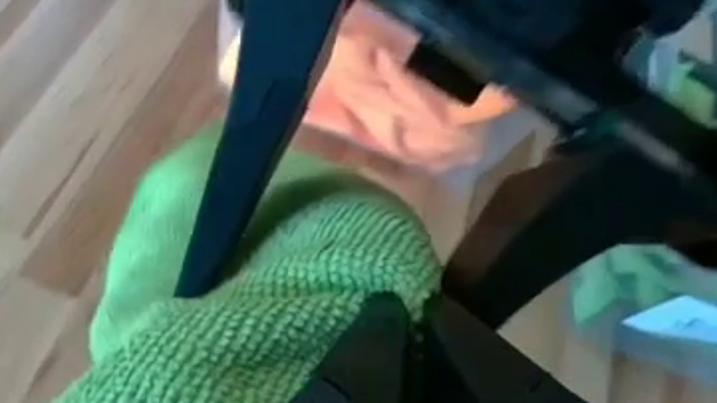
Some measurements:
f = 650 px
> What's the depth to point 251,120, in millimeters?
127 mm
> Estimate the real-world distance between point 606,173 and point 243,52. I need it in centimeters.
7 cm
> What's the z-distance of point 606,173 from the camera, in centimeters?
12 cm
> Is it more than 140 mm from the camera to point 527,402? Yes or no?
no
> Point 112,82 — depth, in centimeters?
46 cm
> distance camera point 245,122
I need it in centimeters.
13 cm
